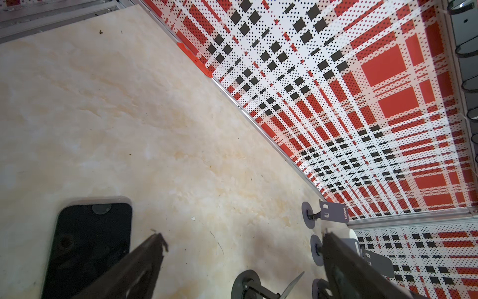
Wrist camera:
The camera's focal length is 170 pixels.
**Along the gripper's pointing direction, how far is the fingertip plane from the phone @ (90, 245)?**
2.6in

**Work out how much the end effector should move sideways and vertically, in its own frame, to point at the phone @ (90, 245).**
Left: 6.8in, then down: 3.6in

